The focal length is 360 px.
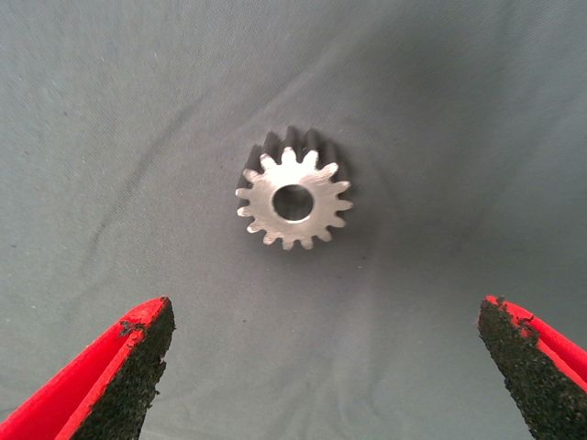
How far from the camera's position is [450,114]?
0.132 metres

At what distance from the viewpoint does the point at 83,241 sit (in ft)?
0.549

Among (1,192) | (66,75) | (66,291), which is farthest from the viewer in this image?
(66,291)

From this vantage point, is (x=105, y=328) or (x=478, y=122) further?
(x=105, y=328)

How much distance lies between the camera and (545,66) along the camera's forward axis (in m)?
0.123

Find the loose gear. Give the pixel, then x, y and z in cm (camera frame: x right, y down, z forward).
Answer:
(293,200), at (-0.1, -1.0, 13.5)

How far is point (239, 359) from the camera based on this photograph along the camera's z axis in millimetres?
210

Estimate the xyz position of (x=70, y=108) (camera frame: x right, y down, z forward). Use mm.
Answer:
(-87, -46, 135)

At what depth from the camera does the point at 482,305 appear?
0.095m

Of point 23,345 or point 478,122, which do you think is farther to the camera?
point 23,345

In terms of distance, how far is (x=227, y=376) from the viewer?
0.717 ft

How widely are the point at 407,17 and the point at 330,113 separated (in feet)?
0.131

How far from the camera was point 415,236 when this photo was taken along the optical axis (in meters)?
0.161

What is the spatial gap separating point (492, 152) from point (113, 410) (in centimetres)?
14.9

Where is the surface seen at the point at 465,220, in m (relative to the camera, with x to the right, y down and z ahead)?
(0.075, -0.003, 0.155)

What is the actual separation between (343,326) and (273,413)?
0.096 m

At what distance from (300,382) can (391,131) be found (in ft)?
0.530

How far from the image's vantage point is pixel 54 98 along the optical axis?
0.438ft
